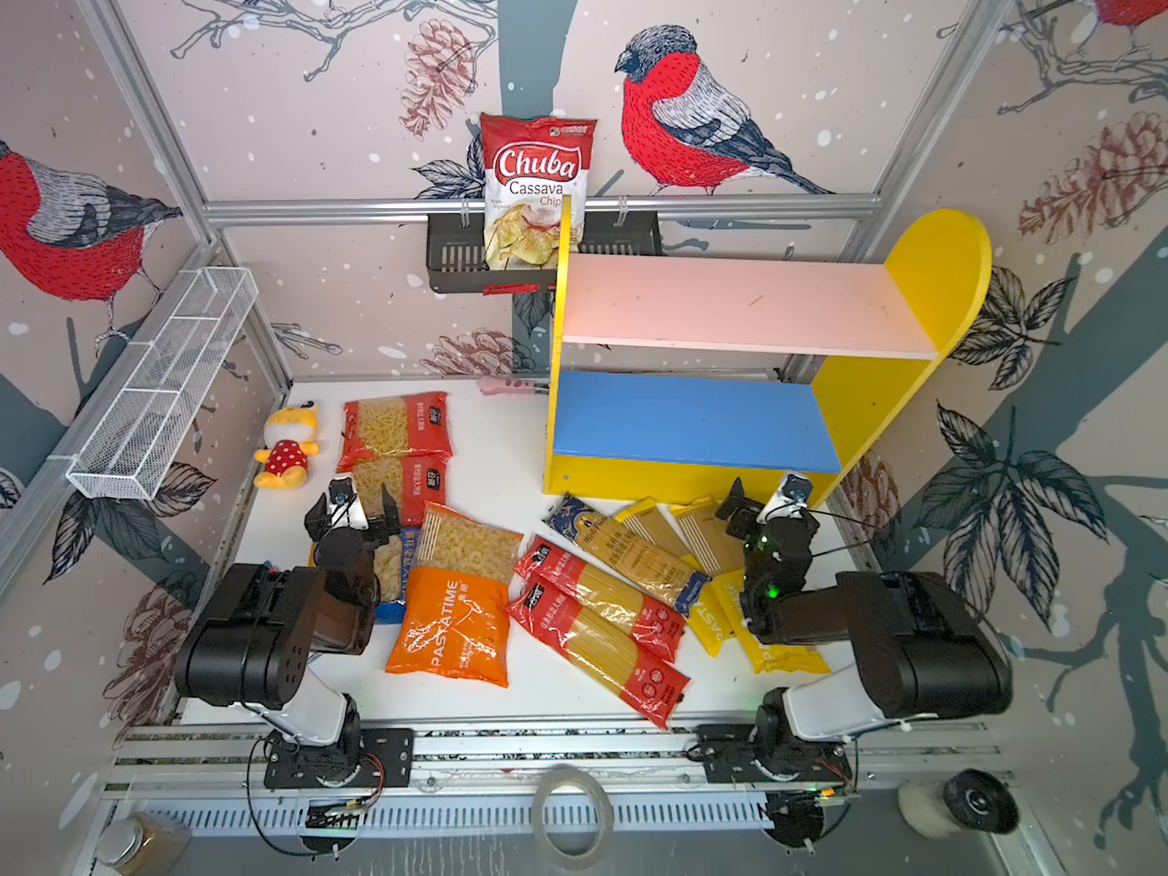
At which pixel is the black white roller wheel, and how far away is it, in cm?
(969, 796), 62.2 cm
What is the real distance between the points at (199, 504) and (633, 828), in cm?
86.4
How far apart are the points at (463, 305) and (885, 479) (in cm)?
87.5
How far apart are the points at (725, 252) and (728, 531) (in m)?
0.549
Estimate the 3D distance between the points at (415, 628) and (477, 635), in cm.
9.5
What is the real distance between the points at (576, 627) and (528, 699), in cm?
12.7
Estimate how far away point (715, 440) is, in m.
0.925
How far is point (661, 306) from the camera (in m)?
0.762
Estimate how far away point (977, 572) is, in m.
0.772
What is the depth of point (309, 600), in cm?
60.3
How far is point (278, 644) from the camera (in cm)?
46.2
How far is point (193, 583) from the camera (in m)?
0.941
